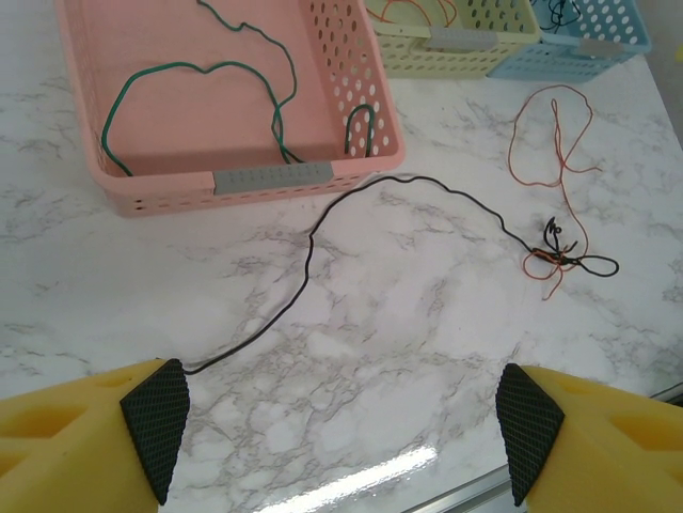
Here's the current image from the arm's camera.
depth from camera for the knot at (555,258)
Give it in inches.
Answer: Roughly 18.1 in
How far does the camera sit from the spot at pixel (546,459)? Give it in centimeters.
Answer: Roughly 7.7 cm
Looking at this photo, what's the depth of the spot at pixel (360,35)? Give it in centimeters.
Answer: Roughly 33.5 cm
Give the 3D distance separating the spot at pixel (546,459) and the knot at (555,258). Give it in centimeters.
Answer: Roughly 43.5 cm
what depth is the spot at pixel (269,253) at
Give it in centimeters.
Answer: Roughly 33.7 cm
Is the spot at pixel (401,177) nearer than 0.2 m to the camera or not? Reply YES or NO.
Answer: NO
